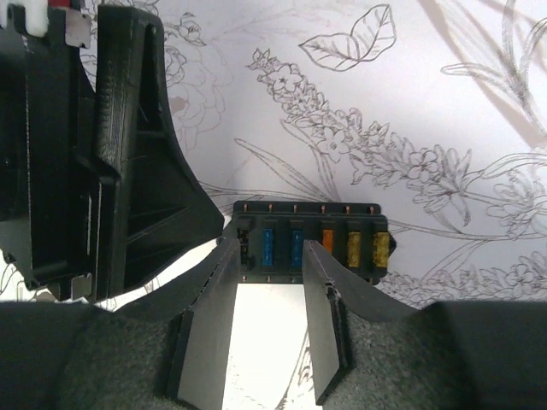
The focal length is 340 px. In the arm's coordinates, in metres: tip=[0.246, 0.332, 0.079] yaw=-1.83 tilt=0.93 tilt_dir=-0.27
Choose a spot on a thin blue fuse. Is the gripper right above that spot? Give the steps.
Thin blue fuse: at (268, 232)
Where the gripper would land: (265, 242)
Error right in the image ≈ 0.002 m
Error up in the image ≈ 0.006 m
Image right, in the arm's axes = (cos(yaw), sin(yaw)) = (cos(-1.83), sin(-1.83)) = (-0.256, -0.967)
Image up, in the arm's axes = (-sin(yaw), cos(yaw)) = (0.967, -0.256)
Move = error right · image right + error up · image up = 0.002 · (-0.256, -0.967) + 0.006 · (0.967, -0.256) = (0.005, -0.003) m
Target = tip + move = (0.246, 0.332) + (0.005, -0.003) = (0.251, 0.329) m
Length of the move = √(0.005² + (-0.003)²) = 0.006 m
Lined up (within 0.02 m)? 0.006 < 0.02, so yes
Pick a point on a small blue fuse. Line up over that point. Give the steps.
Small blue fuse: at (297, 243)
Where the gripper would land: (265, 242)
Error right in the image ≈ 0.018 m
Error up in the image ≈ 0.000 m
Image right, in the arm's axes = (cos(yaw), sin(yaw)) = (cos(-1.83), sin(-1.83)) = (-0.256, -0.967)
Image up, in the arm's axes = (-sin(yaw), cos(yaw)) = (0.967, -0.256)
Move = error right · image right + error up · image up = 0.018 · (-0.256, -0.967) + 0.000 · (0.967, -0.256) = (-0.005, -0.017) m
Target = tip + move = (0.246, 0.332) + (-0.005, -0.017) = (0.241, 0.315) m
Length of the move = √((-0.005)² + (-0.017)²) = 0.018 m
Lined up before moving (within 0.02 m)? 0.018 < 0.02, so yes
